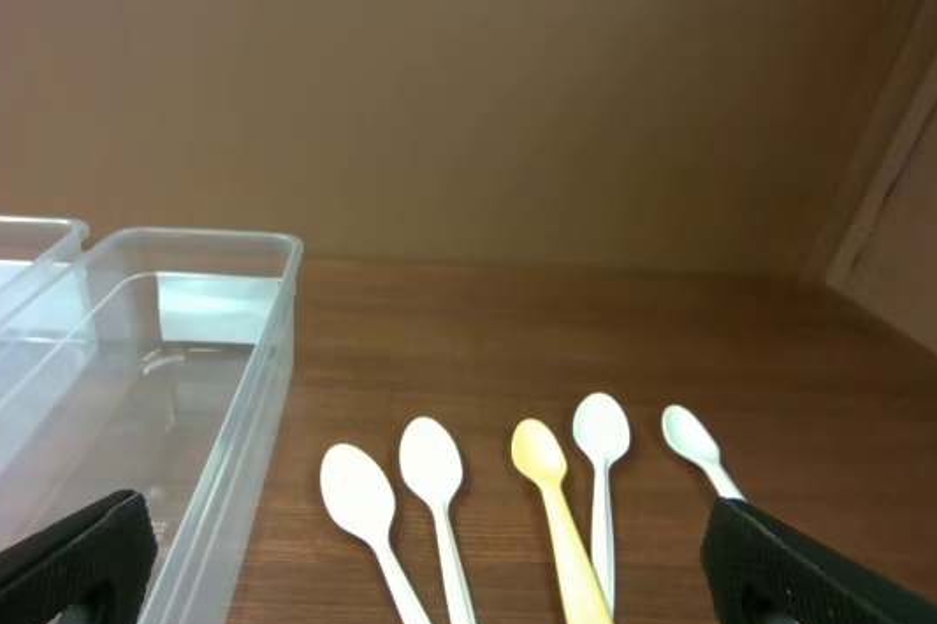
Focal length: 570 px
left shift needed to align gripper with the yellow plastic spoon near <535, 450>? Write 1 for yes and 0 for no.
0
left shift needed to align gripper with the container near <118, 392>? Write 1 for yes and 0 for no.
1
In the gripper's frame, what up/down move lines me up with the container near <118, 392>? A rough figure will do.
14 centimetres down
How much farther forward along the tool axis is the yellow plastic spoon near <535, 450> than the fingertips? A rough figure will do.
22 centimetres
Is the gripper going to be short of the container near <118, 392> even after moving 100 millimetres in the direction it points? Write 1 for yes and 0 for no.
1
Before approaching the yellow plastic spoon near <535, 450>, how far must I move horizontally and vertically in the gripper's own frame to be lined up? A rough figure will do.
7 centimetres to the right, 16 centimetres down
